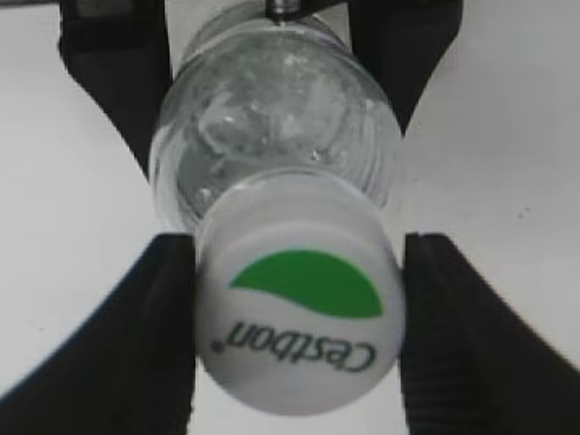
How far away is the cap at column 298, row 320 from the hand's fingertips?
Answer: 11 millimetres
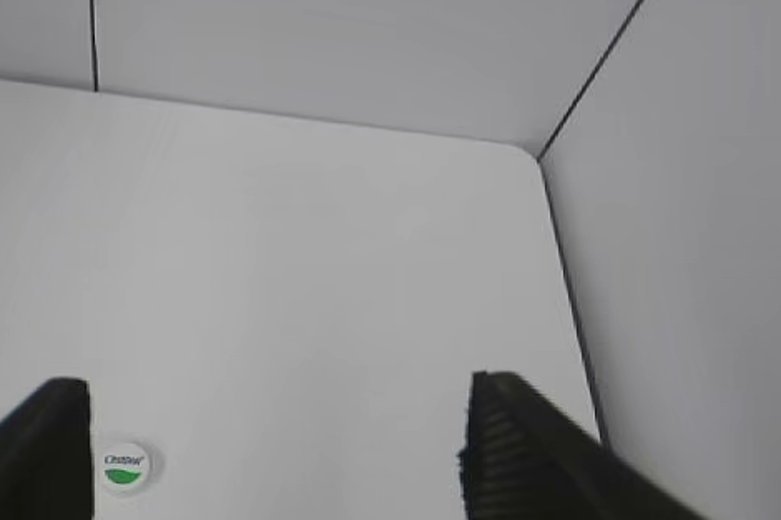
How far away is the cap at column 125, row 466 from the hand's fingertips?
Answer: 400 millimetres
